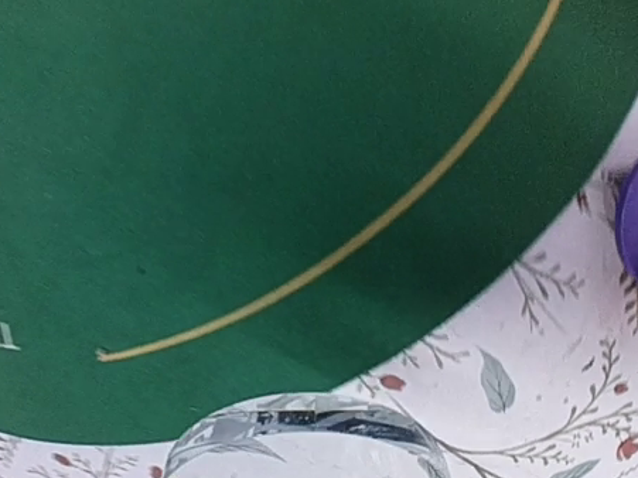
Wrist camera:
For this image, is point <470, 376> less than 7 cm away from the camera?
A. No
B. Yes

A

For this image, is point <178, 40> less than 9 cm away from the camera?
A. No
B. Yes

A

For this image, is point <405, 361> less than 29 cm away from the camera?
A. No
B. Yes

B

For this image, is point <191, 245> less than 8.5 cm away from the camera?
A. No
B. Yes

A

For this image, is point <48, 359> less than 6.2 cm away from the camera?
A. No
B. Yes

A

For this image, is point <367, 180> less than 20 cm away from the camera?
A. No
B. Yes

B

